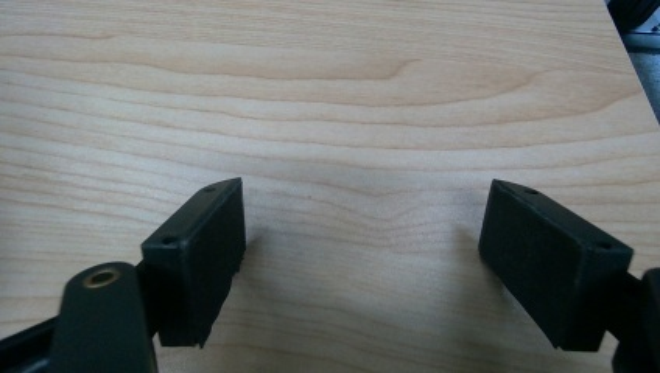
Are the camera and the spot at pixel (243, 41) separated by more than 7 centimeters? (Y/N)

Y.

Identify whichever of the spot at pixel (389, 193) and the spot at pixel (212, 76) lies farther from the camera.

The spot at pixel (212, 76).

In terms of distance from the camera, does the spot at pixel (652, 233) exceed the spot at pixel (554, 278)? (Y/N)

Y.

Report the depth value at the spot at pixel (389, 302).

About 9.9 centimeters.

depth of the spot at pixel (447, 118)

About 12.9 centimeters.

what is distance between the spot at pixel (243, 41) and the spot at pixel (212, 76)

About 2.4 centimeters.

